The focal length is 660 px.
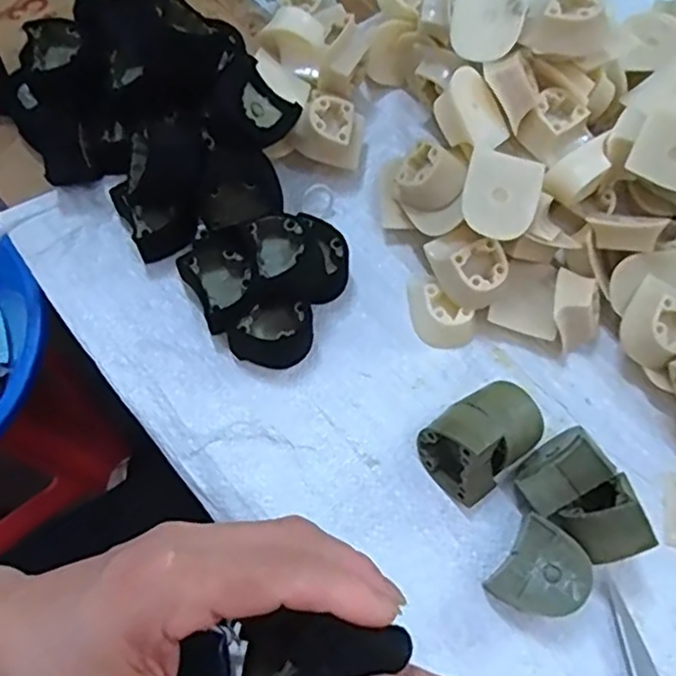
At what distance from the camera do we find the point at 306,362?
403 mm

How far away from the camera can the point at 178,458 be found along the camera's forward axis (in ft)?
1.23

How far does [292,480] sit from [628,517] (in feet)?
0.57

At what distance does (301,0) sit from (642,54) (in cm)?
23.9

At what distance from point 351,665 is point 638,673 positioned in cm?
20.3

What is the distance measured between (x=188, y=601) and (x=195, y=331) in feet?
0.71

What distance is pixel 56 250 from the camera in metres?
0.41

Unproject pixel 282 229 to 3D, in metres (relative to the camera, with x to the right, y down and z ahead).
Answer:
(-0.033, -0.063, 0.379)

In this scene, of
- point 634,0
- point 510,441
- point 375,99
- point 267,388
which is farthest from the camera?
point 634,0

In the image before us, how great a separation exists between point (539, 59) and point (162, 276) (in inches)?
10.71

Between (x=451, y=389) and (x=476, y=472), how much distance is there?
62 millimetres

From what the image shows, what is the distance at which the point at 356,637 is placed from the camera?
23.3cm

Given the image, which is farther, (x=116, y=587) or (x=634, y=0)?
(x=634, y=0)

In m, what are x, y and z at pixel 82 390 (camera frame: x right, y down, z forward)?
(-0.334, 0.069, 0.841)

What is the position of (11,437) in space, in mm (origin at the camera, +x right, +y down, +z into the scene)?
(-419, 127, 819)

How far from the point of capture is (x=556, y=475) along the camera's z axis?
1.178ft

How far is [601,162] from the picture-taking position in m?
0.41

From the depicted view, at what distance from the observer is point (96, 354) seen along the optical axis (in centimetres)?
38.7

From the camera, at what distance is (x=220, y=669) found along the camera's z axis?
230mm

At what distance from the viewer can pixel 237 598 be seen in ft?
0.69

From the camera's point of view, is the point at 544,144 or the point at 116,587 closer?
the point at 116,587

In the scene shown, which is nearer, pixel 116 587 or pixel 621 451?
pixel 116 587

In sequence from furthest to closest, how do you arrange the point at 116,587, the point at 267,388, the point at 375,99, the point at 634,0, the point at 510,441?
the point at 634,0 → the point at 375,99 → the point at 267,388 → the point at 510,441 → the point at 116,587
